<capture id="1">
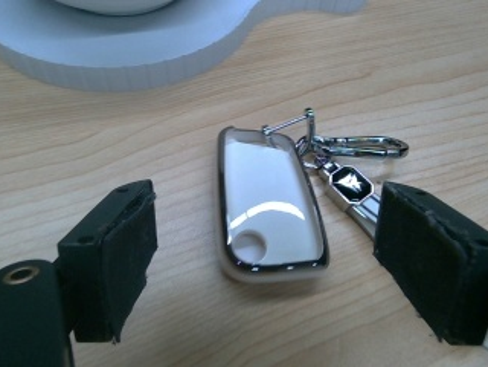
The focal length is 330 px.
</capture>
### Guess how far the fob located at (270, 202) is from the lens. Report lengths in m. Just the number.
0.132

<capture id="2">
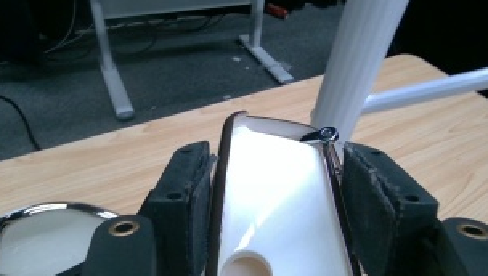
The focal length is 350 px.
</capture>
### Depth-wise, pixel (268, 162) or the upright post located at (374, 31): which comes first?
pixel (268, 162)

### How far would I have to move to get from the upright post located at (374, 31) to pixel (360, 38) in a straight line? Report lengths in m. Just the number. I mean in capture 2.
0.005

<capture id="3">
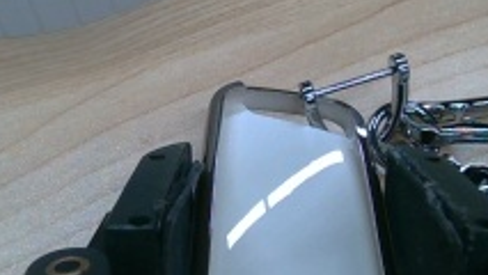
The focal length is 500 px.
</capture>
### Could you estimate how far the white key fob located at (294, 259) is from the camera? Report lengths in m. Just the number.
0.083

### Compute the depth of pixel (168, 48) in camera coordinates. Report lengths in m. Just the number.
0.137

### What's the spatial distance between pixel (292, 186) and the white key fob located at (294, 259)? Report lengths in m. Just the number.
0.014

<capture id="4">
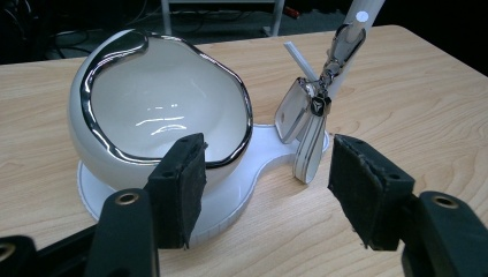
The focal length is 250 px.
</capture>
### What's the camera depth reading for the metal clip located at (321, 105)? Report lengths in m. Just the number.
0.219

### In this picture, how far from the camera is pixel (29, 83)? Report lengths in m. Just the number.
0.309

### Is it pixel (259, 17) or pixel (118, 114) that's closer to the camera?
pixel (118, 114)

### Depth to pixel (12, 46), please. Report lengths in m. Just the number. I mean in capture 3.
0.137

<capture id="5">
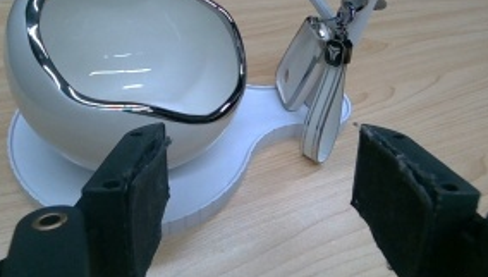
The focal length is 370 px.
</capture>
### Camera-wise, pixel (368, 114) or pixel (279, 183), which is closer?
pixel (279, 183)

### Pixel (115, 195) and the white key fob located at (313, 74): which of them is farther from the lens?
white key fob located at (313, 74)

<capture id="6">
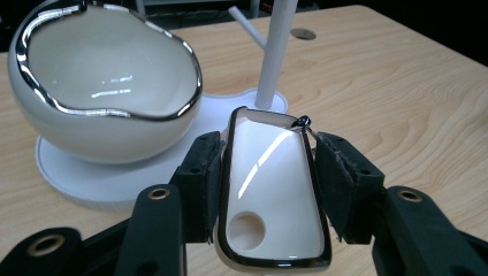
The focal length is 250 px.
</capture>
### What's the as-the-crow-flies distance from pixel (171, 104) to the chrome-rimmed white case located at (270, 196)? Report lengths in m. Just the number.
0.207

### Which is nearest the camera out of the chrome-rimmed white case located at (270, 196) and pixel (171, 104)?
chrome-rimmed white case located at (270, 196)

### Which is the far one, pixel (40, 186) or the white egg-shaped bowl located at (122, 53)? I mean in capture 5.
white egg-shaped bowl located at (122, 53)

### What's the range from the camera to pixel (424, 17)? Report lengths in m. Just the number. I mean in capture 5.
0.470

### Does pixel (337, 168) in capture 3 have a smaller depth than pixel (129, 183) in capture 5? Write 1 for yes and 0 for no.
0

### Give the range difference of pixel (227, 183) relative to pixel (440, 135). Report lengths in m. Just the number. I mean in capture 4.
-0.102

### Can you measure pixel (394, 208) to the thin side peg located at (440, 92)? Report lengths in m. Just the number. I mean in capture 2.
0.079

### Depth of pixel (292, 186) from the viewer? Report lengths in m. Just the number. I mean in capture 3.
0.091

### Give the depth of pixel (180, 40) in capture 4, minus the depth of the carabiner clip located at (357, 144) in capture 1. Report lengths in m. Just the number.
0.044

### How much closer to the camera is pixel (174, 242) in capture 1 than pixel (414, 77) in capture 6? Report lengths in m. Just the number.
0.263

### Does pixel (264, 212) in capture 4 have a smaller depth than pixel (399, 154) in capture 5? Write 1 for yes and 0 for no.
0

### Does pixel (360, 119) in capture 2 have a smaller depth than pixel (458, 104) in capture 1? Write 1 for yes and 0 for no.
0

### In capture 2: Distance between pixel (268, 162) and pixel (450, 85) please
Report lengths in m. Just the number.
0.082

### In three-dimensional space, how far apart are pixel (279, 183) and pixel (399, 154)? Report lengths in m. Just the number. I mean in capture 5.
0.185

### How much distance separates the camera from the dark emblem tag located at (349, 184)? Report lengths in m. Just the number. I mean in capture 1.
0.147

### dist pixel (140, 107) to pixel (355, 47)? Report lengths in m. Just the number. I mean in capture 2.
1.422

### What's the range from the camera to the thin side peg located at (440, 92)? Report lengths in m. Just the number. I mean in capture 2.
0.130

